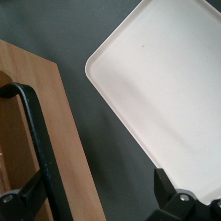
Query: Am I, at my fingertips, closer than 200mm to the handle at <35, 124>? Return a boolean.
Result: True
